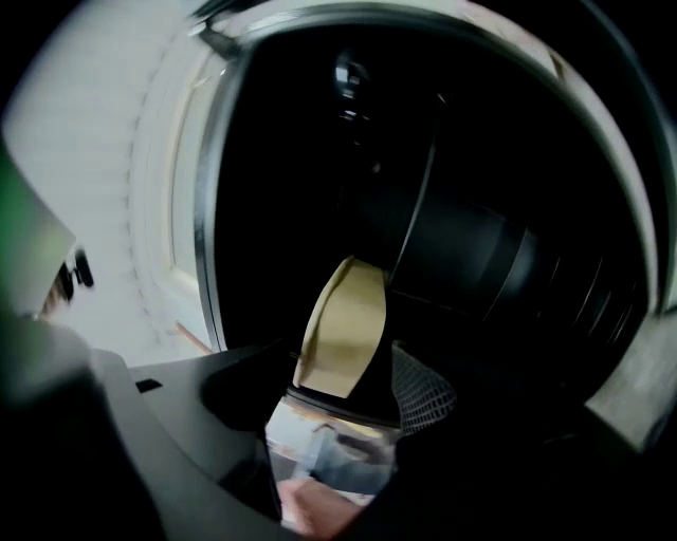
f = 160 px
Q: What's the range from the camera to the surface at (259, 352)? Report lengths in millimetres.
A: 63 millimetres
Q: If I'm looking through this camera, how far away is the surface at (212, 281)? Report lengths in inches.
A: 5 inches
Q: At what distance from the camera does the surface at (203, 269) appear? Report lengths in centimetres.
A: 11 centimetres
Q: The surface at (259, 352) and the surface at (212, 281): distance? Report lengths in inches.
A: 4 inches
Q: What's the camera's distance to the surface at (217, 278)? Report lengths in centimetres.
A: 12 centimetres
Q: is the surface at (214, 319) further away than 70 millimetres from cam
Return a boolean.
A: true
